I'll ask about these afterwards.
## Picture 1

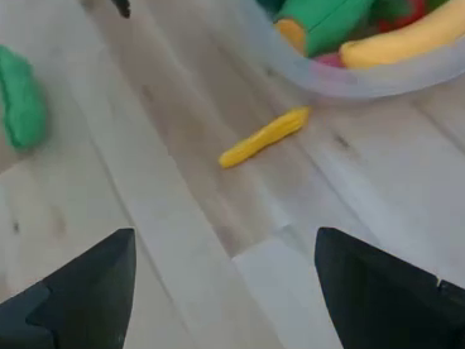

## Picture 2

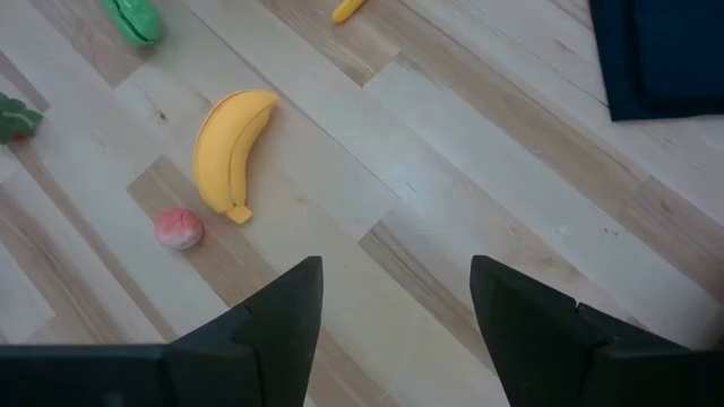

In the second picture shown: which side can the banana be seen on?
left
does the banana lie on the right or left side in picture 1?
right
